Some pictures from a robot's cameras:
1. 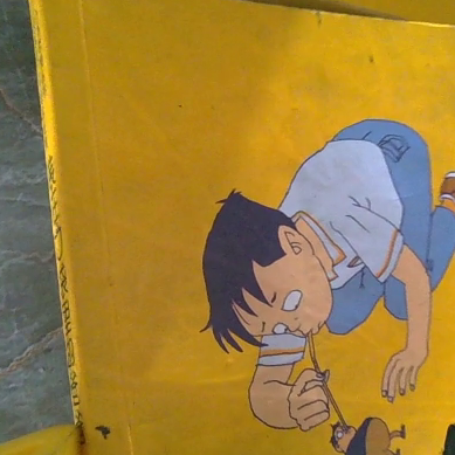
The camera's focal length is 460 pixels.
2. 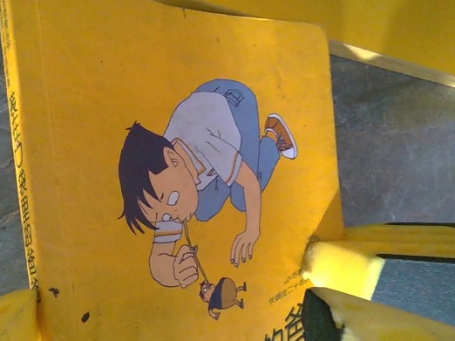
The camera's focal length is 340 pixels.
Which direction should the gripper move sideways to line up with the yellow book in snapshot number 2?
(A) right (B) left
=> (B) left
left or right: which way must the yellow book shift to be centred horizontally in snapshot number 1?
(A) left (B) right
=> (A) left
